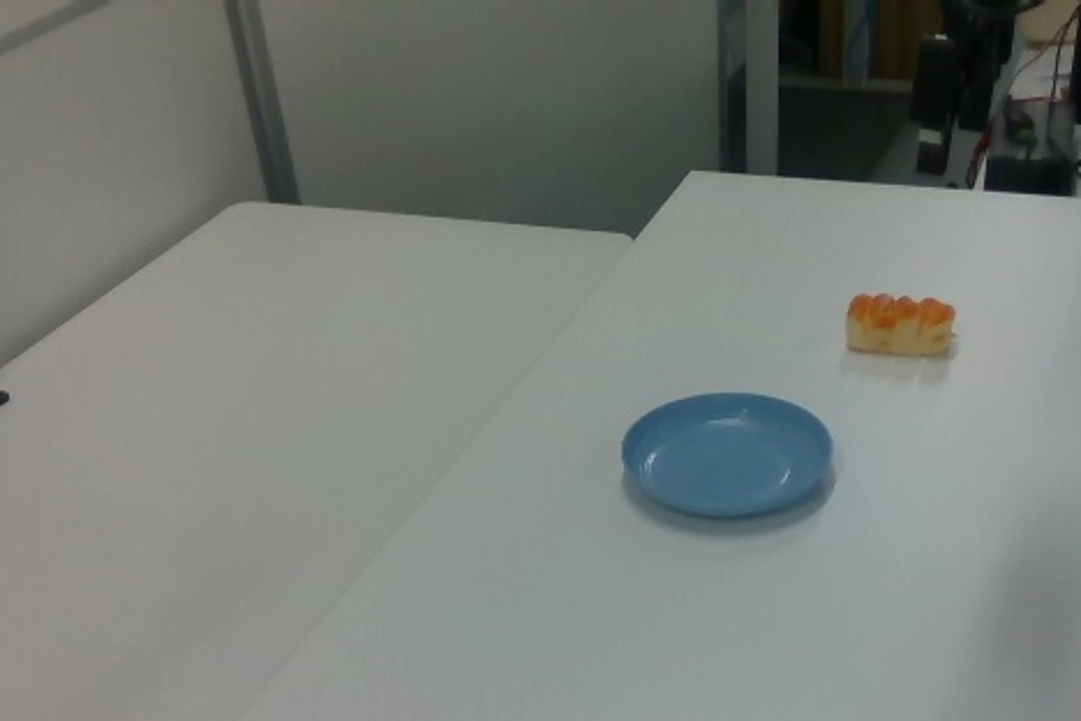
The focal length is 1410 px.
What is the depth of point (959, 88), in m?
1.00
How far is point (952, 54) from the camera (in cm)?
96.4
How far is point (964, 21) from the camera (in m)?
0.98
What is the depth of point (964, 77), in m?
1.00
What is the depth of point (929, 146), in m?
1.02
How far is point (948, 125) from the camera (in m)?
1.01
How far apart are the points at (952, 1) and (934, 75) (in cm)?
5.2
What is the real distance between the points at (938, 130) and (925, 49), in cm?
6.2
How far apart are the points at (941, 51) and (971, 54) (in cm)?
4.6
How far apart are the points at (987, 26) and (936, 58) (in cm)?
7.4
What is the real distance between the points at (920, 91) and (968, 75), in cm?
4.3
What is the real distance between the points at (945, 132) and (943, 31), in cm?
7.0
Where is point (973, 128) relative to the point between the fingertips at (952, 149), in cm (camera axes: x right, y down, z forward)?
2.3, -2.4, 2.8
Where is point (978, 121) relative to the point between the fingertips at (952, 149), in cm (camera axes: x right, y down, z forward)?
2.5, -2.8, 2.3
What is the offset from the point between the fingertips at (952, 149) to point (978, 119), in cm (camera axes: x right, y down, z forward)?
2.5, -3.0, 2.2
